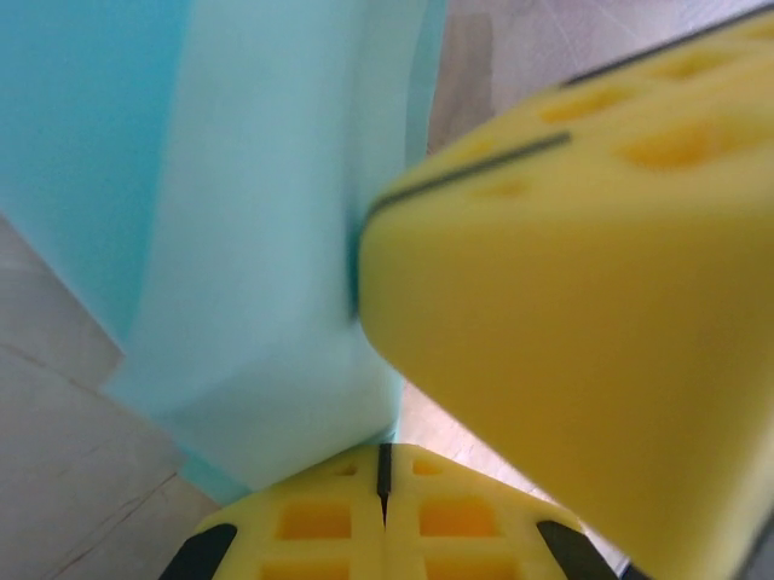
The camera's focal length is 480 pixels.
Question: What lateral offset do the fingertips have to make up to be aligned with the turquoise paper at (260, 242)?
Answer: 1.5cm to the left

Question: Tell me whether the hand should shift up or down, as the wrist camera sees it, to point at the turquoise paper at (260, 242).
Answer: up

